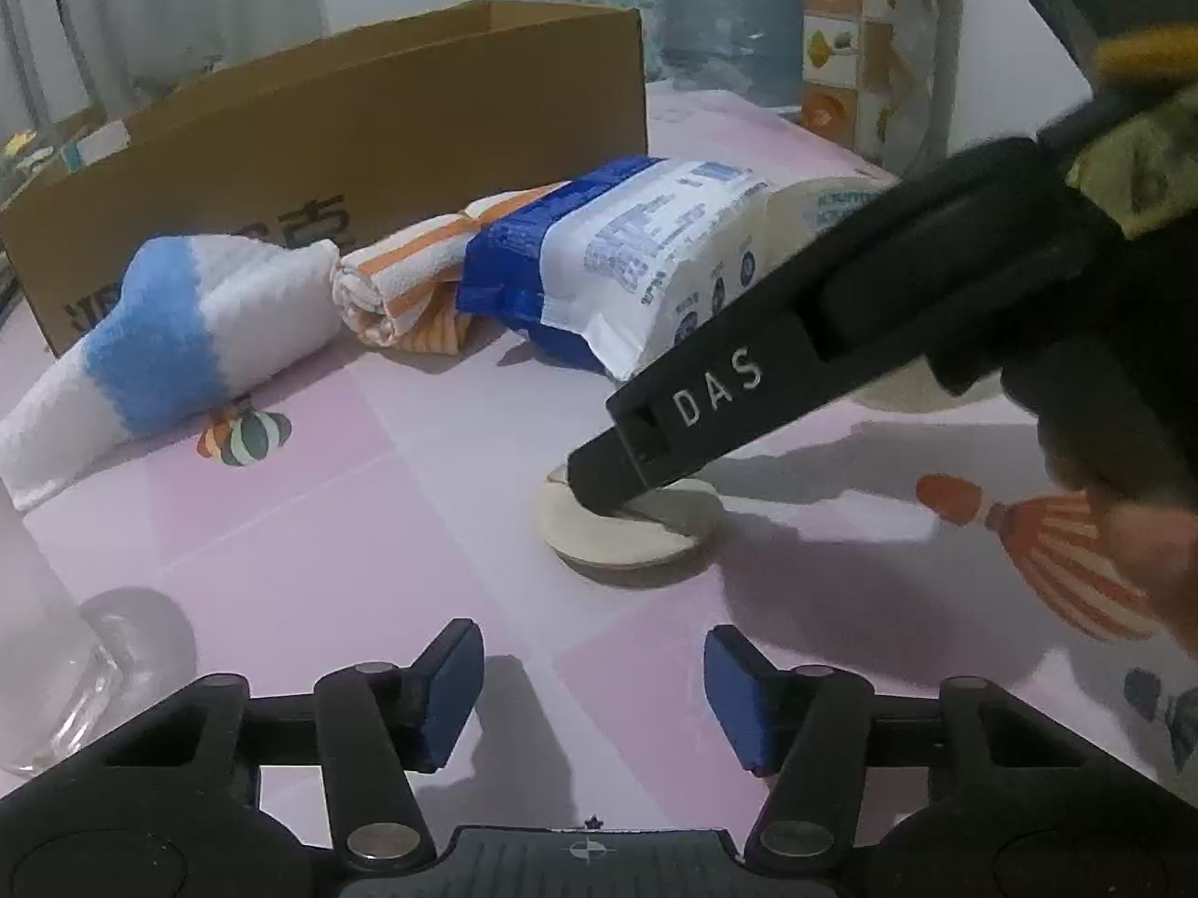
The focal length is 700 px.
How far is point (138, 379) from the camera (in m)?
0.221
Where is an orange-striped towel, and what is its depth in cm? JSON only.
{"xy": [394, 287], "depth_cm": 22.8}
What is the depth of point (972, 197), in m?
0.061
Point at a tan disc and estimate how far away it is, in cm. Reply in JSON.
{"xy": [669, 522], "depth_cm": 17.9}
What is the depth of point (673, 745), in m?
0.150
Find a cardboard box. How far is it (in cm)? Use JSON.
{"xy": [368, 131], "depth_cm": 25.7}
